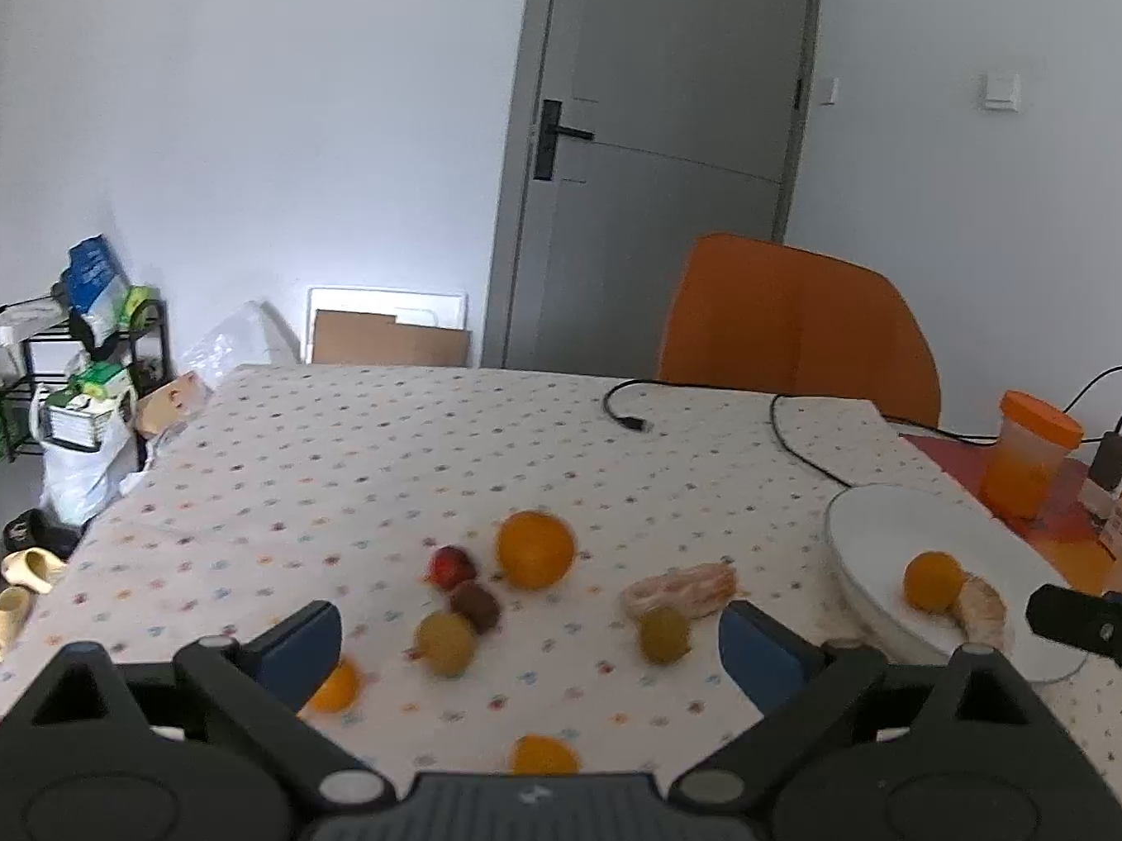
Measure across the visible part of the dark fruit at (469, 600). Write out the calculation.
True size ≈ 2.5 cm
Endpoints: (455, 589), (497, 623)
Apparent size = sqrt((497 - 455)^2 + (623 - 589)^2) = 54 px
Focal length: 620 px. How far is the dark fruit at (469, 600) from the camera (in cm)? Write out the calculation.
Depth = focal length * true size / apparent size = 620 * 2.5 / 54 = 28.7 cm
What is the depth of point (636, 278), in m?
1.742
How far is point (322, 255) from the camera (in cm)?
160.5
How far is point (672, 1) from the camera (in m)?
1.351
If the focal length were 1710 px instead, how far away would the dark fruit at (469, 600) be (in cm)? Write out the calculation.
Depth = focal length * true size / apparent size = 1710 * 2.5 / 54 = 79.2 cm
